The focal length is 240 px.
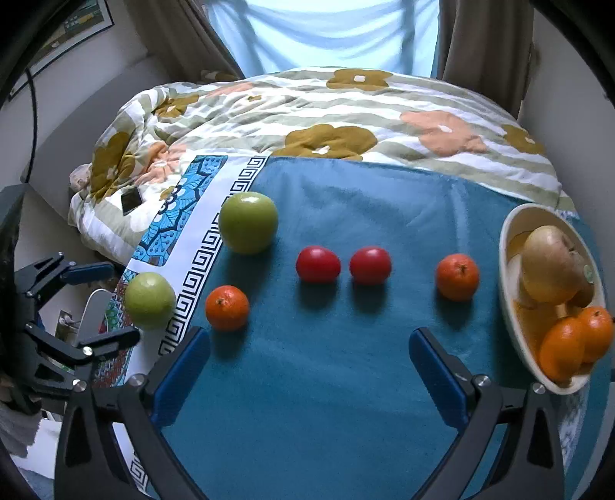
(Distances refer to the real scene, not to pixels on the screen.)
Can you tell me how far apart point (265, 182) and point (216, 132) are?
652 mm

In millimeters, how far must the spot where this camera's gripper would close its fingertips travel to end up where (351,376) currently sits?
62

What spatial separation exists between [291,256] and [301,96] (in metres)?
0.835

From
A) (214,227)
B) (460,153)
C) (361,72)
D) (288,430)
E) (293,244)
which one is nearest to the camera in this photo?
(288,430)

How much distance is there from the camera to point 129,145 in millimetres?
627

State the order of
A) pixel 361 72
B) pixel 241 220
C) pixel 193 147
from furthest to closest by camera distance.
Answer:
1. pixel 361 72
2. pixel 193 147
3. pixel 241 220

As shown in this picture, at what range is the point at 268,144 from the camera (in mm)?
628

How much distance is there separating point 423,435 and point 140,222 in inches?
28.63

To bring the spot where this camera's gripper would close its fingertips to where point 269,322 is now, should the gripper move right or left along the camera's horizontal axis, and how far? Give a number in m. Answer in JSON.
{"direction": "left", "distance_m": 0.033}

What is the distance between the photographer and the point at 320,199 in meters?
0.239

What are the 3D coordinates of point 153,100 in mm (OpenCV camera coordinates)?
(-670, -700, 670)

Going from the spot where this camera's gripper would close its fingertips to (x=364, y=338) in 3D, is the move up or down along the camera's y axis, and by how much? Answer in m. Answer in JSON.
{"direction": "down", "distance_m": 0.021}

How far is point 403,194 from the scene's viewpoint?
0.750ft

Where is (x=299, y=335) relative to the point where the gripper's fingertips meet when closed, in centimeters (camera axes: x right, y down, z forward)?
(-0.8, 2.0, 4.8)

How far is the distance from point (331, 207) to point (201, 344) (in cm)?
17.9

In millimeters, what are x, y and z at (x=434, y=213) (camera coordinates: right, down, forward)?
(128, -50, 213)

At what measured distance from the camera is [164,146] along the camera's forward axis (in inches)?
28.76

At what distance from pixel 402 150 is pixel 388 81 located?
0.506 metres

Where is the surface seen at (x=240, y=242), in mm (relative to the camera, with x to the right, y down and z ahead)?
(-57, -16, 189)

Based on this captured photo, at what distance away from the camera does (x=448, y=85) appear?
0.678 m

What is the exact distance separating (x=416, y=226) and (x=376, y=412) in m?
0.167

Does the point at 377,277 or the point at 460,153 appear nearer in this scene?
the point at 377,277

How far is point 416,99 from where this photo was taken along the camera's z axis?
65.3 centimetres

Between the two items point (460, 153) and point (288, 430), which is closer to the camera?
point (288, 430)

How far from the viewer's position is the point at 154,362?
0.177 metres

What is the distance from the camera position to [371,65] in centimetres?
97.0

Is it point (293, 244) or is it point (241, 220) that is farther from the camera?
point (293, 244)
